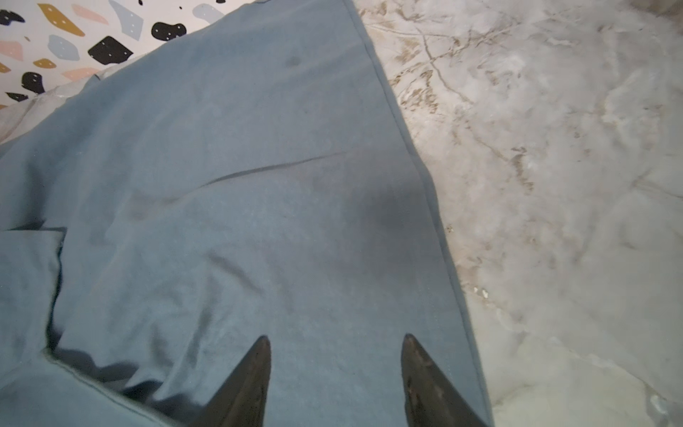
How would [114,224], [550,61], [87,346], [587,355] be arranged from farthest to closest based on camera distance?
[114,224]
[87,346]
[550,61]
[587,355]

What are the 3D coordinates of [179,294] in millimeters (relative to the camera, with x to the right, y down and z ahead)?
(-142, 71, 218)

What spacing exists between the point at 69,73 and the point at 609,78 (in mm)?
656

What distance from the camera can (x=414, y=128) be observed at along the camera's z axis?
0.21 meters

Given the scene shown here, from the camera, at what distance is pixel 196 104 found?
281 millimetres

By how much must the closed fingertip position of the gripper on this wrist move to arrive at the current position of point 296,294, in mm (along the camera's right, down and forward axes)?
(-32, 12, 99)

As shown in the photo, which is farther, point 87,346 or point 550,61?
point 87,346

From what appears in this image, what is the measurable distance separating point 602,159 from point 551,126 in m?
0.04

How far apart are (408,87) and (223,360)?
0.887 ft

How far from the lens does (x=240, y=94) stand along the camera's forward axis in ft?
0.88

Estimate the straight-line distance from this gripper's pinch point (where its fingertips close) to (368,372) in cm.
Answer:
9.4

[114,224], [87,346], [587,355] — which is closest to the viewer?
[587,355]

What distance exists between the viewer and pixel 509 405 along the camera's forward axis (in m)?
0.14

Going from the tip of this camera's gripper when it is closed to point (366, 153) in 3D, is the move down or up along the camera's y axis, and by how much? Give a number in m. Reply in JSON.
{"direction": "up", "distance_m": 0.098}

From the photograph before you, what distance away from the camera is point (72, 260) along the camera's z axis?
0.853 feet

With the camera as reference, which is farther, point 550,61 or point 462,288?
point 550,61

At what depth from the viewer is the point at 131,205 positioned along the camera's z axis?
0.26 meters

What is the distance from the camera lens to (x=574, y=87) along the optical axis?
0.19 meters

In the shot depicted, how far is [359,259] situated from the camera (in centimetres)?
18.9

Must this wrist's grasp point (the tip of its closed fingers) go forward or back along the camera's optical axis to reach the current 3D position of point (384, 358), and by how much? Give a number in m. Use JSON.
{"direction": "forward", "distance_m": 0.073}

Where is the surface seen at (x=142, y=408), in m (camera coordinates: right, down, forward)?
(-0.154, 0.146, 0.189)

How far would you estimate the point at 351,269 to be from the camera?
0.19 metres

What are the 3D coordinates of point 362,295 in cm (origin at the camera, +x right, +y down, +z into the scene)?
(2.0, 5.9, 18.2)

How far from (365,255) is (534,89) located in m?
0.18

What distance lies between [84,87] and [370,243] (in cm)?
45.8

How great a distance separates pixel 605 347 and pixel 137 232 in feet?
1.26

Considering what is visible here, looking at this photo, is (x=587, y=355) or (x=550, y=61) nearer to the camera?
(x=587, y=355)
